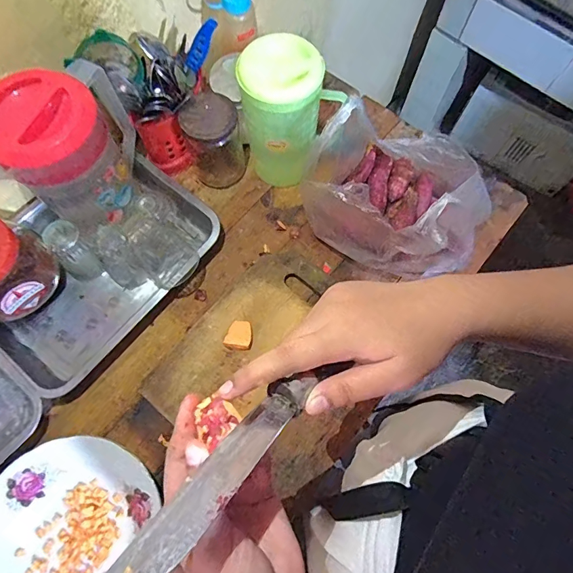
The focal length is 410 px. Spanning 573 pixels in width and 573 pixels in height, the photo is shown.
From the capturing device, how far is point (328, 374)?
0.258 meters

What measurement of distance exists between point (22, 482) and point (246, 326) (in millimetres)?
334

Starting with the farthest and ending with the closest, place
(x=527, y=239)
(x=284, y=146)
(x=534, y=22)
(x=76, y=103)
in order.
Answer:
(x=527, y=239) > (x=534, y=22) > (x=284, y=146) > (x=76, y=103)

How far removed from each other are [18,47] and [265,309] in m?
0.441

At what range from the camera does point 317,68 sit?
1.665 feet

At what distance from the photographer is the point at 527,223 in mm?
1624

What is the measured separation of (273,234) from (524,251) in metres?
1.288

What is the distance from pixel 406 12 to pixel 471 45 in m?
0.241

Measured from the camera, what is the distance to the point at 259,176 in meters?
0.674

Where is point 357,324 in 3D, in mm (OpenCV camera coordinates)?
(44, 24, 251)

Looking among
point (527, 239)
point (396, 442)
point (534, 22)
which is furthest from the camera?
point (527, 239)

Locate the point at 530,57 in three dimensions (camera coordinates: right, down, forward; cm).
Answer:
(66.9, -62.9, 111.8)

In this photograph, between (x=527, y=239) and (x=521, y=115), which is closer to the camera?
(x=521, y=115)

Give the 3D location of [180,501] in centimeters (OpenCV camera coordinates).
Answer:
(-5.2, 10.5, 19.8)

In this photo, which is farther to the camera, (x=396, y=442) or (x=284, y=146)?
(x=284, y=146)

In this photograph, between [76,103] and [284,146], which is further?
[284,146]

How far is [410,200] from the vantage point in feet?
1.996

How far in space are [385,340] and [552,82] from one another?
1.263 metres

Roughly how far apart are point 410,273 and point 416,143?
6.91 inches

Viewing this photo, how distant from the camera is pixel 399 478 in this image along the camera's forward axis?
364mm

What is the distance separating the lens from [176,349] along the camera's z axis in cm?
58.2

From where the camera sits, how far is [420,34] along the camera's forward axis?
130.3 centimetres

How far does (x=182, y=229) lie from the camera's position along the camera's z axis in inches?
23.20
